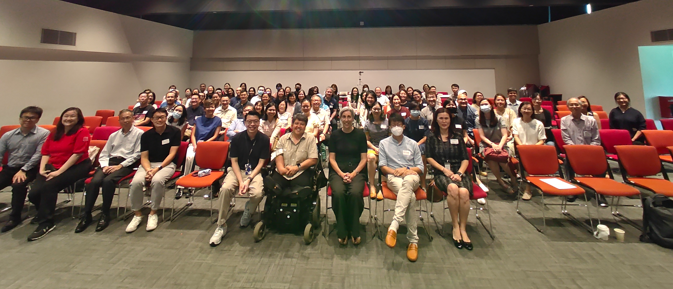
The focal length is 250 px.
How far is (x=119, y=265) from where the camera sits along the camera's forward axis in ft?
6.89

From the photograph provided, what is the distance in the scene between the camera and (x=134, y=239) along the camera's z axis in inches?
99.6

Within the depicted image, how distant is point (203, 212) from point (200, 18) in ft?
31.8

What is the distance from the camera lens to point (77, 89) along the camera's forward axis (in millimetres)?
6852

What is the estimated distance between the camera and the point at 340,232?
2.38m

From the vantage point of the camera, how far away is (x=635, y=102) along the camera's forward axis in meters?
6.82

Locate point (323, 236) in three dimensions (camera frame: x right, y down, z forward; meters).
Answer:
(-0.14, 0.96, 2.58)

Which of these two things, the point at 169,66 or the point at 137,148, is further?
the point at 169,66

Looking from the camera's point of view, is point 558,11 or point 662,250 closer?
point 662,250

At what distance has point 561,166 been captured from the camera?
12.3 ft

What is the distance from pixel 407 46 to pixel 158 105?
8.86m

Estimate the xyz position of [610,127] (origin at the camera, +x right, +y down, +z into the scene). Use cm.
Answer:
(497, -31, 451)

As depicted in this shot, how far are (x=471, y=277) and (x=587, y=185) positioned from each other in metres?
1.84

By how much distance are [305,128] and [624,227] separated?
3.64 metres

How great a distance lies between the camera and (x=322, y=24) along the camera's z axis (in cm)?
997

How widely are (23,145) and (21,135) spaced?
6.1 inches

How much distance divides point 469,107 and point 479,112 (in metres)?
0.43

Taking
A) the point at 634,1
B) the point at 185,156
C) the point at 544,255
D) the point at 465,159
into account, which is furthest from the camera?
the point at 634,1

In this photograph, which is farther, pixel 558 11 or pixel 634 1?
pixel 558 11

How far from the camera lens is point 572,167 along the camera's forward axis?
10.1 ft

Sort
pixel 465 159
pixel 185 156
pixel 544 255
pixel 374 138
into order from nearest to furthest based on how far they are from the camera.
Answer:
pixel 544 255
pixel 465 159
pixel 185 156
pixel 374 138

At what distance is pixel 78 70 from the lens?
6840 millimetres

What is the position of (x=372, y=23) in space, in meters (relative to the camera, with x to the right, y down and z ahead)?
(1.47, -4.90, 10.00)
